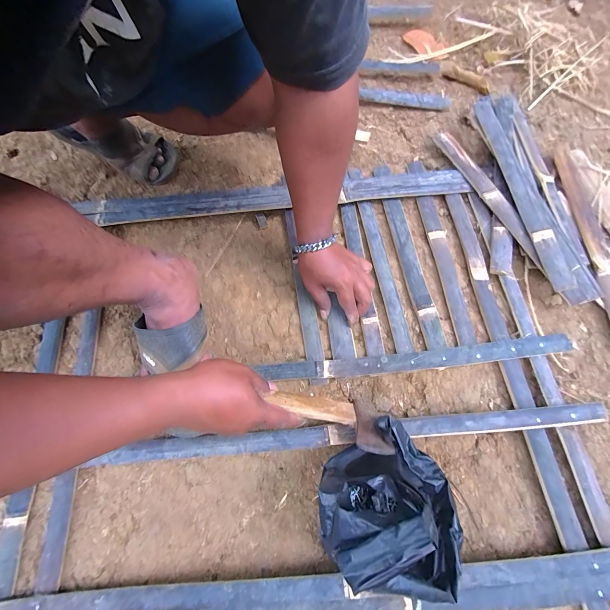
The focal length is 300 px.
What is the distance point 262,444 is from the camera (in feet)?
1.357

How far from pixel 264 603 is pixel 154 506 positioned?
7.19 inches

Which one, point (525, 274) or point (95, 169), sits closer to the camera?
point (525, 274)

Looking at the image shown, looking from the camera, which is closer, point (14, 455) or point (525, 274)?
point (14, 455)

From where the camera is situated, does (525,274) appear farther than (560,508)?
Yes

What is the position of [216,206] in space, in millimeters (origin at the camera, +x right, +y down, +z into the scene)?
(-163, -182, 560)

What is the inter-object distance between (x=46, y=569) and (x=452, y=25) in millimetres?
1303

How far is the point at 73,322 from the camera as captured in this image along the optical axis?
0.504 metres

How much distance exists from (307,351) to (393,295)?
0.169 meters

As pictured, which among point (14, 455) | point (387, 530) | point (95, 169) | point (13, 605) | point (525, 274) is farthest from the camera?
point (95, 169)

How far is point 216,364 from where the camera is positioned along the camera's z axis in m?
0.324

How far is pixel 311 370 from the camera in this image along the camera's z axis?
1.481ft

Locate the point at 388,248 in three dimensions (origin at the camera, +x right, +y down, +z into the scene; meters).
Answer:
(0.152, -0.104, 0.552)

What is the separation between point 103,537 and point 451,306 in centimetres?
59.7

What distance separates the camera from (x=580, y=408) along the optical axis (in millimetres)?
423

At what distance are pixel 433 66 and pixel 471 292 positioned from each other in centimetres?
57.0

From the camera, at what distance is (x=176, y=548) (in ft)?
1.284

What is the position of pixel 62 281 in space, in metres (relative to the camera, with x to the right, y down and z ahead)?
(-0.232, -0.023, 0.291)

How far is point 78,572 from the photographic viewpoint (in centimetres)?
38.0

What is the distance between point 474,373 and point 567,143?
0.539 meters

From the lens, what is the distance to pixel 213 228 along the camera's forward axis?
0.582 metres

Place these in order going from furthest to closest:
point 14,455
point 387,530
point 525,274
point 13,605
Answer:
point 525,274 > point 13,605 > point 387,530 > point 14,455

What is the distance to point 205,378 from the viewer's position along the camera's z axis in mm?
307
